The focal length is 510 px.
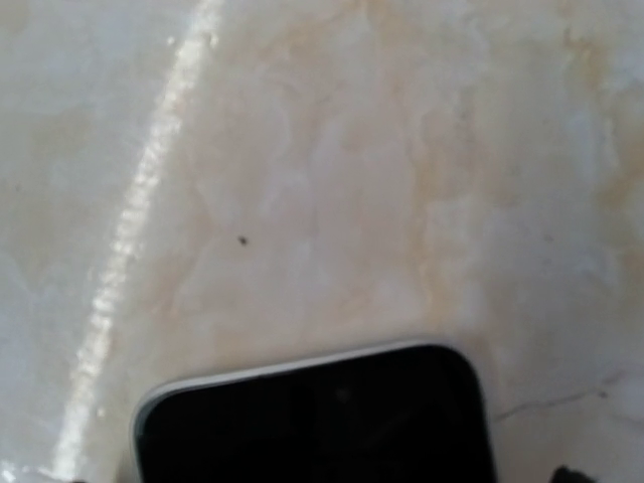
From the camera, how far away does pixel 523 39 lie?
0.389 feet

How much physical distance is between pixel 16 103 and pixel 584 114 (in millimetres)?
139

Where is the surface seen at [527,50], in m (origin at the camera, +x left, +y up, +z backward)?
(-0.052, 0.048, -0.118)

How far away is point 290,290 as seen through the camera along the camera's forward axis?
108 mm

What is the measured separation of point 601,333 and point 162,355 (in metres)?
0.099

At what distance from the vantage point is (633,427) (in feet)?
0.350

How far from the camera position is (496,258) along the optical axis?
111 mm

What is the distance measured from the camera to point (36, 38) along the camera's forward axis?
0.113 meters

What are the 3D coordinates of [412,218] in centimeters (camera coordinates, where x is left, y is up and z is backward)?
(-2.1, 0.5, -11.1)

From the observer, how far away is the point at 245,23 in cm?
11.6

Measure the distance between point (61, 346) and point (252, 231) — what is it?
1.93 inches

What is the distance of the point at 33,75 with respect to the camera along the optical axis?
0.368 ft

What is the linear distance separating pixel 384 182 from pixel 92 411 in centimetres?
8.1

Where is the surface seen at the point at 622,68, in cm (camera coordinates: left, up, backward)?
(-8.0, 4.5, -11.9)

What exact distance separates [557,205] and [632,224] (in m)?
0.021

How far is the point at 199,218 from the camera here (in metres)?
0.109

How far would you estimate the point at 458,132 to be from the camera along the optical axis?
0.114 metres

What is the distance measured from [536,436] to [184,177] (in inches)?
3.83
